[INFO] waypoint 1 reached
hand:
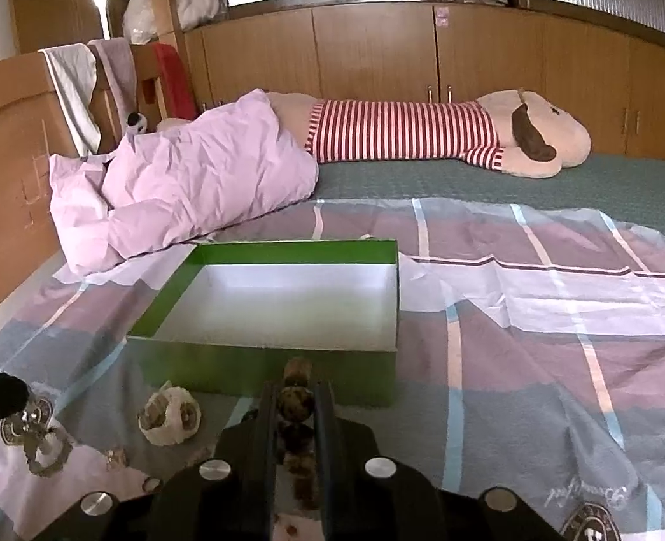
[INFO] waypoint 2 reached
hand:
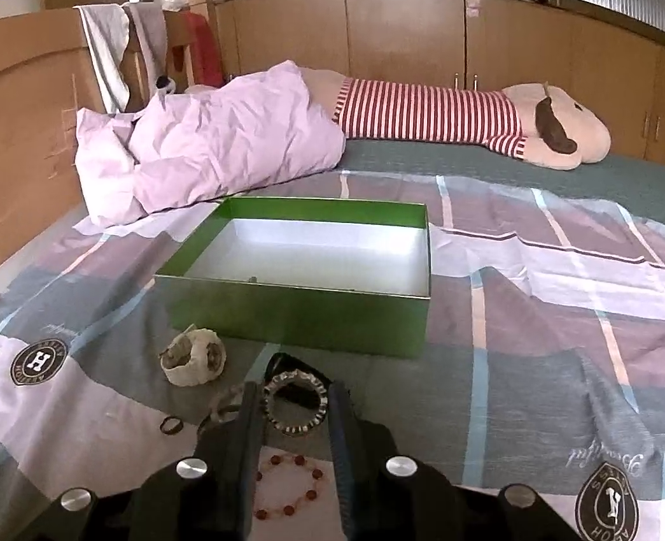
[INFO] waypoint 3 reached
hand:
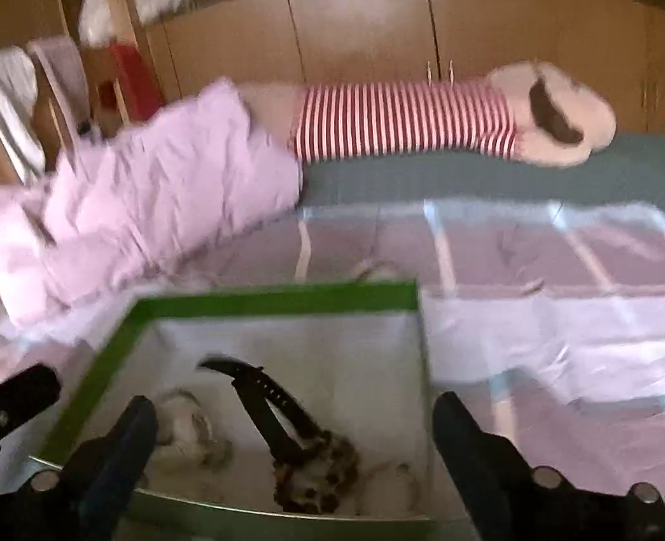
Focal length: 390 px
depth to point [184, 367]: 36.4 centimeters
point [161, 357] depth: 37.1 centimeters
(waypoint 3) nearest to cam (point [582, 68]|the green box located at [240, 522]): The green box located at [240, 522]
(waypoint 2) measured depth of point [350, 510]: 6.8 centimeters
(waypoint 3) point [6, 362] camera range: 39.6 centimeters
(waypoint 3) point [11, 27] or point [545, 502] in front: Point [545, 502]
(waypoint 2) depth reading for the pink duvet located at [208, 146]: 67.2 centimeters
